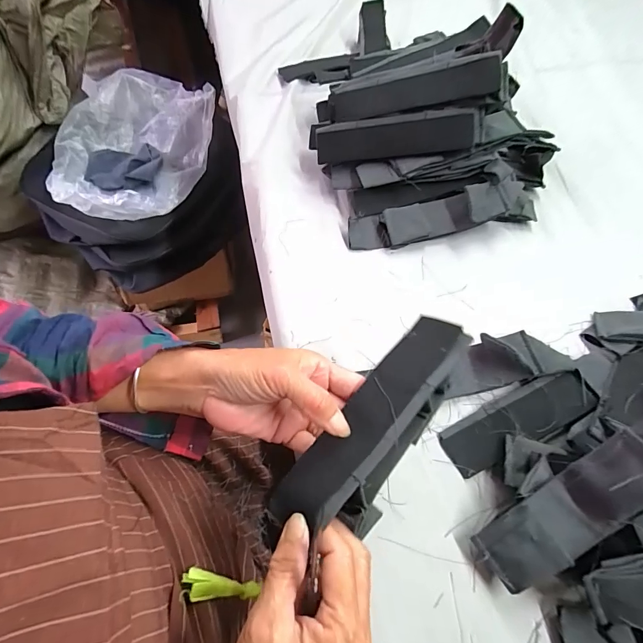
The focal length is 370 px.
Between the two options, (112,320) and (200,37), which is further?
(200,37)

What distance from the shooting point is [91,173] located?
0.83 m

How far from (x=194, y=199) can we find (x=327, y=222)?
1.567ft

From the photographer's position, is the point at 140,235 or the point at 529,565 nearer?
the point at 529,565

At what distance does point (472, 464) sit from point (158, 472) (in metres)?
0.28

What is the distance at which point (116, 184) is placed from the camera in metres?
0.83

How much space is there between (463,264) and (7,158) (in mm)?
1137

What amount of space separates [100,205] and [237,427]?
2.232ft

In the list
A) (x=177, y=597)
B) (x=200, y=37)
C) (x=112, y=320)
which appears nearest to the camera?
(x=177, y=597)

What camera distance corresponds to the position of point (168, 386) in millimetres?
265

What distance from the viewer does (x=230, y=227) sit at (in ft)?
2.90

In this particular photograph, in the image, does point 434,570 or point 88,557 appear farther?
point 434,570

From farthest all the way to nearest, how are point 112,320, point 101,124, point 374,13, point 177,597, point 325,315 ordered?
point 101,124
point 374,13
point 325,315
point 112,320
point 177,597

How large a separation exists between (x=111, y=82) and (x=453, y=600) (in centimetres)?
114.6

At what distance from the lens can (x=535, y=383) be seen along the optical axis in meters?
0.39

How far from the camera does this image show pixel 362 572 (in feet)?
0.74

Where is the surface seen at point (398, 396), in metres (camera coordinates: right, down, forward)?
(0.052, 0.052, 0.263)

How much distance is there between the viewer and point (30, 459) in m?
0.15

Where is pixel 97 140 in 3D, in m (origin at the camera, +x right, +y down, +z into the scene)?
(-0.545, -0.439, 0.868)

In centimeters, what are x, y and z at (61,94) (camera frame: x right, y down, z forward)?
(-65.3, -56.8, 89.0)

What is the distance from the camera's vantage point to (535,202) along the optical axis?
1.761 ft

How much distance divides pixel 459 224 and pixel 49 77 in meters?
1.04

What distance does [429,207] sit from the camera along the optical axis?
48.9 centimetres
